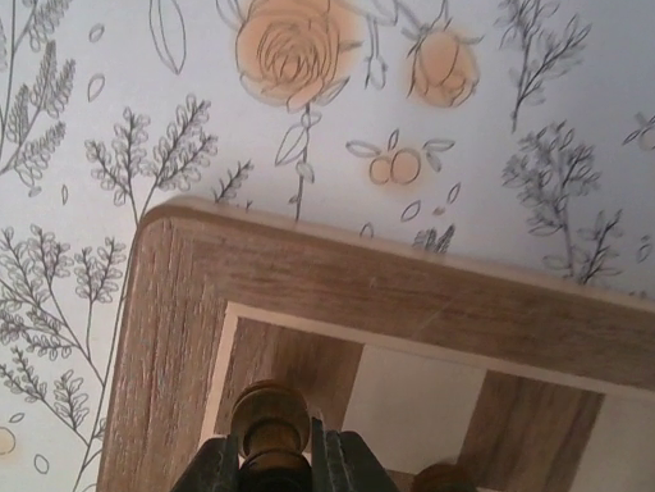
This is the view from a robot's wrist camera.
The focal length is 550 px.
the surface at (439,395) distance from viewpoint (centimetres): 13.3
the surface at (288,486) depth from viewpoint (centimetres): 8.5
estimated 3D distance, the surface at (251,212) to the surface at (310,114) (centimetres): 3.0
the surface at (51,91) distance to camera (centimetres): 13.7
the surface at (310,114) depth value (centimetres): 14.4
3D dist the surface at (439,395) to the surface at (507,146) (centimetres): 6.7
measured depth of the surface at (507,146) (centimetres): 15.0
